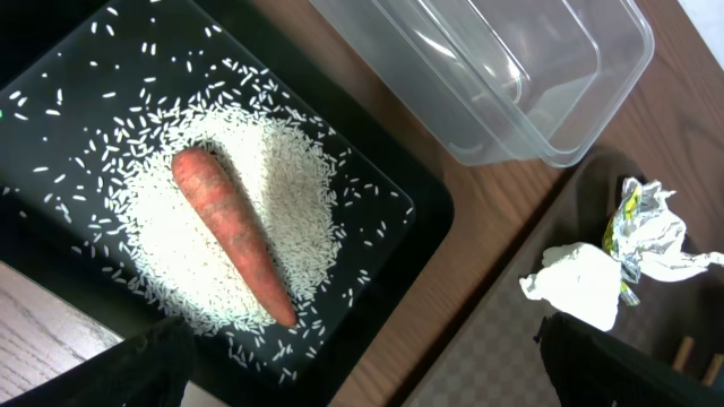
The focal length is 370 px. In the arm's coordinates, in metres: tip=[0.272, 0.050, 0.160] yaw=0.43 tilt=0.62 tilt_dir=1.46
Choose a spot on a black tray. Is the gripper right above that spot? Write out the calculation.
Black tray: pixel (36, 237)
Going straight down, the gripper lands at: (279, 268)
Gap right in the image ≈ -0.137 m
Gap up in the image ≈ 0.020 m
Image right, in the arm's axes = (cos(yaw), sin(yaw)) = (cos(0.43), sin(0.43)) = (0.909, 0.417)
Image up, in the arm's axes = (-sin(yaw), cos(yaw)) = (-0.417, 0.909)
Move = gap right × image right + gap up × image up = -0.137 × (0.909, 0.417) + 0.020 × (-0.417, 0.909) = (-0.133, -0.039) m
Goal = tip + move = (0.272, 0.050) + (-0.133, -0.039) = (0.139, 0.011) m
Distance to move = √((-0.133)² + (-0.039)²) = 0.139 m
Lined up (within 0.02 m)? 0.139 ≥ 0.02, so no
